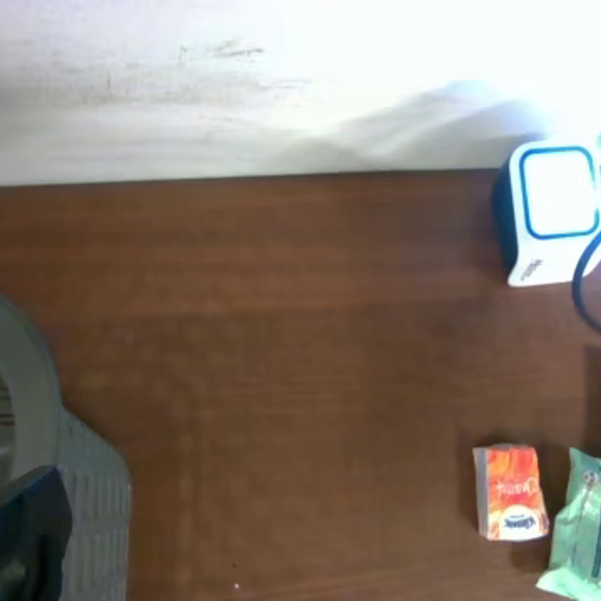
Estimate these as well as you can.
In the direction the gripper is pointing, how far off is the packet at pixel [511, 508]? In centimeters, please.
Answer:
26.4
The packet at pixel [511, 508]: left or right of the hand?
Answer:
right
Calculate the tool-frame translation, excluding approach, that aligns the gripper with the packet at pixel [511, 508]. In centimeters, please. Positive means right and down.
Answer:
14.5, 28.8
